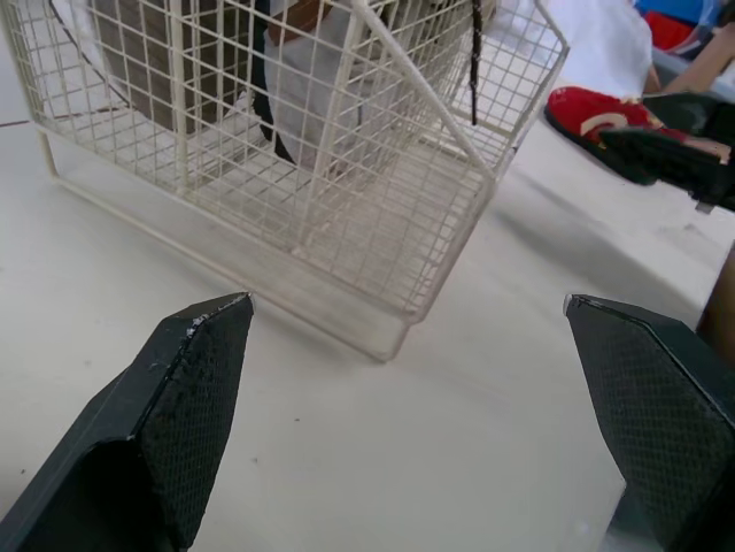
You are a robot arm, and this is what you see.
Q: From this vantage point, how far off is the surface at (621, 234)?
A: 405 millimetres
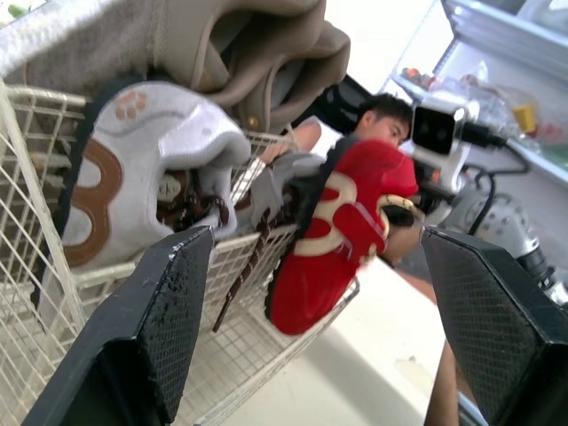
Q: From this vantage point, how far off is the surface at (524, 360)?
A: 60 millimetres
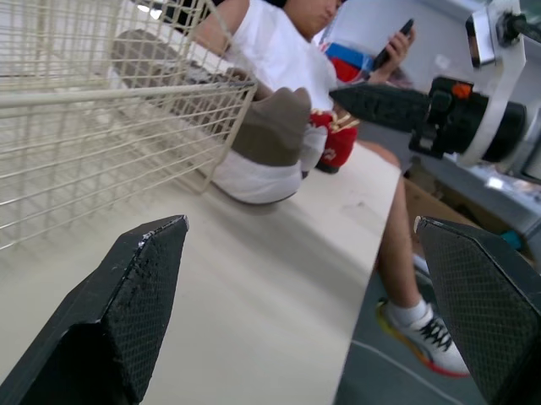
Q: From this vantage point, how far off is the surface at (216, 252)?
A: 266 millimetres
